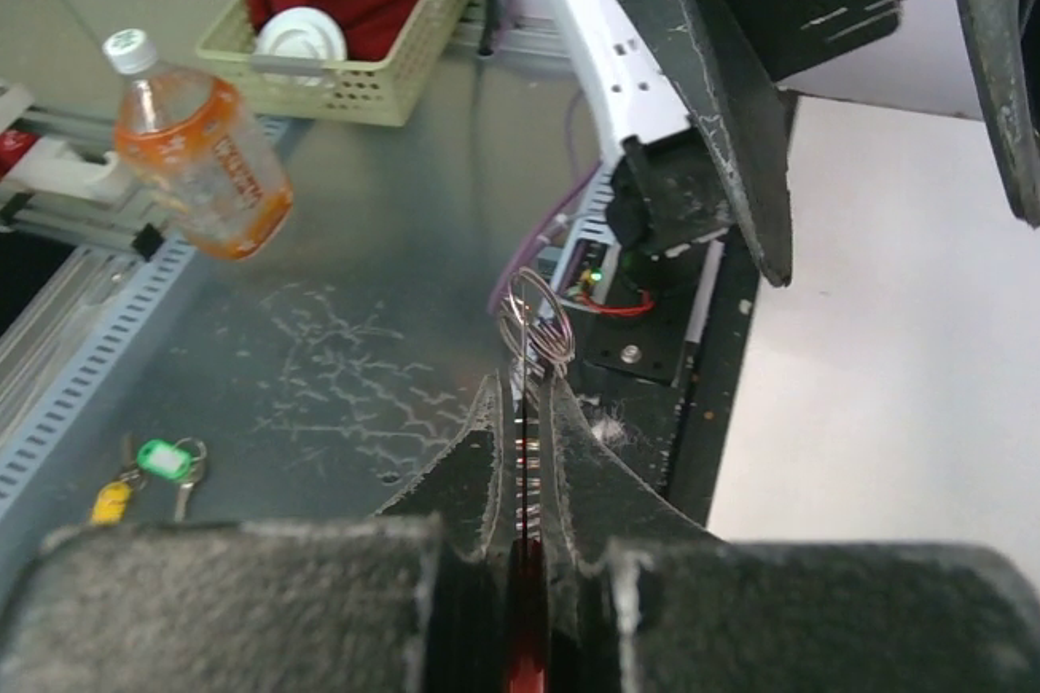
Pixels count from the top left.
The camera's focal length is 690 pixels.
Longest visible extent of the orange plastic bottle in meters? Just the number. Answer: 0.195
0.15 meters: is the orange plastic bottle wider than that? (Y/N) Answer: N
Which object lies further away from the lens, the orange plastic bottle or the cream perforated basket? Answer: cream perforated basket
